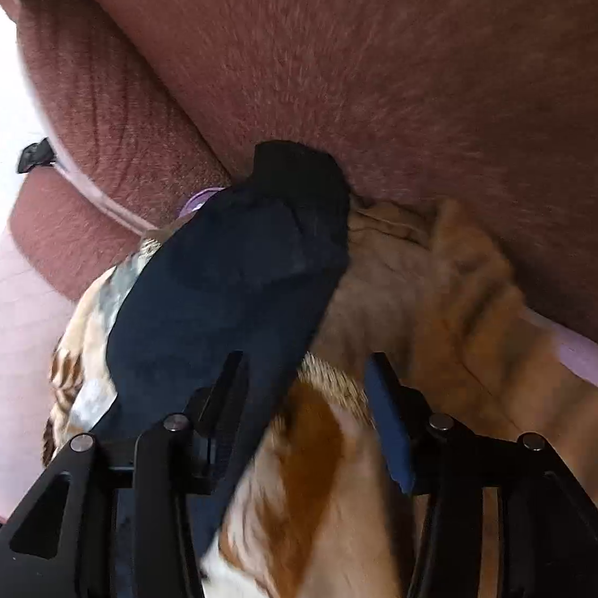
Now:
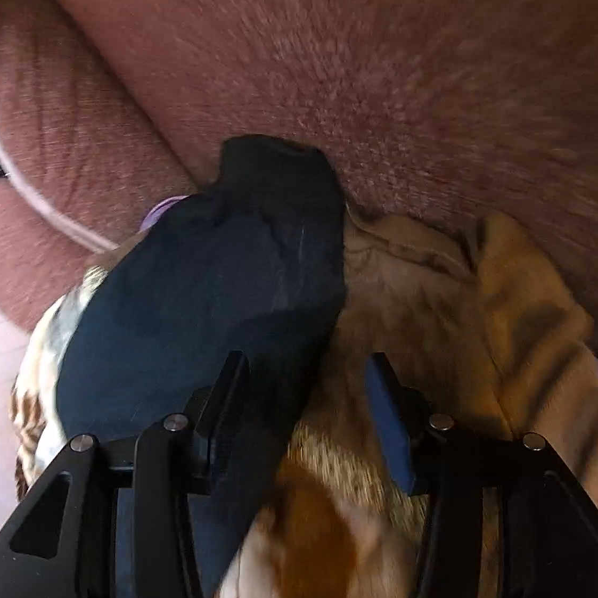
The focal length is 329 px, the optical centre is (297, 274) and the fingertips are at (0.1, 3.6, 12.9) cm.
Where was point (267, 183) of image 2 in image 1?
[290, 179]
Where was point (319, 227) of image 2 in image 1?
[330, 212]
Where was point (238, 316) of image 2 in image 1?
[262, 278]
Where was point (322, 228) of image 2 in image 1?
[332, 213]
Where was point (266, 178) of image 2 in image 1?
[290, 175]
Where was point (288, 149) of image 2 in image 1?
[309, 153]
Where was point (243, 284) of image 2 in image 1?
[268, 252]
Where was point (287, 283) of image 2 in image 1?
[303, 249]
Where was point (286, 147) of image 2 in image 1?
[307, 151]
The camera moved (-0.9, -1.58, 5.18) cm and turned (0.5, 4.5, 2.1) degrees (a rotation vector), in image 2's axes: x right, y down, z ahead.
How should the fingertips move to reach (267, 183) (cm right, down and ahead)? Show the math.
Same point in image 1: (290, 179)
Lens distortion: small
Corrected for the turn = (290, 179) rotated by (-0.5, -4.5, -2.1) degrees = (261, 182)
Shift in x = 261 - 267 = -6 px, too small to triangulate
Depth ~ 17.2 cm
Right of the camera = (x - centre x) * depth / focal length = (267 - 297) * 17.2 / 329 = -1.6 cm
Down from the camera = (y - centre y) * depth / focal length = (183 - 274) * 17.2 / 329 = -4.8 cm
Offset = (right, down, depth) - fingertips = (-1.6, -4.8, 17.2) - (0.1, 3.6, 12.9) = (-1.7, -8.4, 4.3) cm
Would the fingertips close on that exact spot? no
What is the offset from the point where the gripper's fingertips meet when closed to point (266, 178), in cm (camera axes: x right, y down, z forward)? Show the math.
Same point in image 1: (290, 175)
Lens distortion: small
Corrected for the turn = (290, 175) rotated by (-0.5, -4.5, -2.1) degrees = (261, 178)
Shift in x = 261 - 266 = -5 px, too small to triangulate
Depth ~ 17.2 cm
Right of the camera ~ -1.7 cm
Down from the camera ~ -5.2 cm
Offset = (right, down, depth) - fingertips = (-1.7, -5.2, 17.2) - (0.1, 3.6, 12.9) = (-1.8, -8.8, 4.3) cm
Would the fingertips close on that exact spot? no
